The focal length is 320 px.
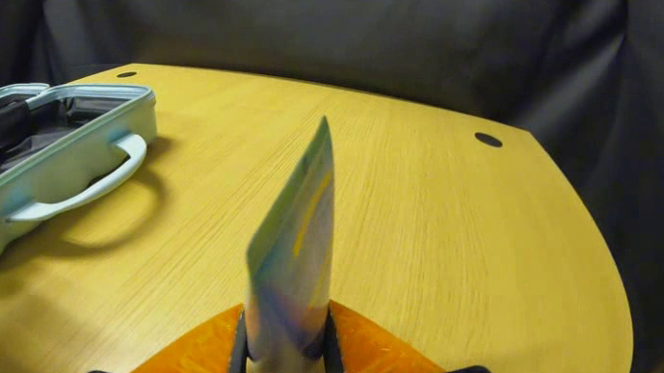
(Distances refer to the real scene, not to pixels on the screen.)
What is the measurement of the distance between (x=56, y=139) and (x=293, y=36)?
0.54 metres

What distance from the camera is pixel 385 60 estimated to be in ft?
2.06

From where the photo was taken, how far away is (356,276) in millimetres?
233

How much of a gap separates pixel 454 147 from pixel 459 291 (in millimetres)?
307

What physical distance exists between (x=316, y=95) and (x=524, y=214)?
44.7cm

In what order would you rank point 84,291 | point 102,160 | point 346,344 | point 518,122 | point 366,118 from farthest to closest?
1. point 518,122
2. point 366,118
3. point 102,160
4. point 84,291
5. point 346,344

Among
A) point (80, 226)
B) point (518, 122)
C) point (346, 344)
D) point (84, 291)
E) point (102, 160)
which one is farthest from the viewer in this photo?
point (518, 122)

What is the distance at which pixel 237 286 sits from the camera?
0.666ft

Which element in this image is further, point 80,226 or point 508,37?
point 508,37

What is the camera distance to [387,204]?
31.8cm

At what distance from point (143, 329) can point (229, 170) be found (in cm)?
21.8

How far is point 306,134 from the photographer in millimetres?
432

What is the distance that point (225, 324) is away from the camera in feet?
0.37

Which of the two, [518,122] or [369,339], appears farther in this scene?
[518,122]

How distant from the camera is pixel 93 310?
150 mm

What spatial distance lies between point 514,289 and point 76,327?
0.35m

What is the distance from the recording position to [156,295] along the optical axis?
0.18m

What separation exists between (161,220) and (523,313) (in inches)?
13.25

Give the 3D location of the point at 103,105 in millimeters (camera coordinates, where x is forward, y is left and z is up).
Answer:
(327, 314, 127)

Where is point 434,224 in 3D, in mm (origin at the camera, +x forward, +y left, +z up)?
(301, -105, -44)

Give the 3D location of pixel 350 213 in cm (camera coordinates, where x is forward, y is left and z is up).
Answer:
(29.7, -1.8, -3.0)

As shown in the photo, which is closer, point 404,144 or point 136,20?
point 404,144

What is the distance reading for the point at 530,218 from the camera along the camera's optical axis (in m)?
0.33
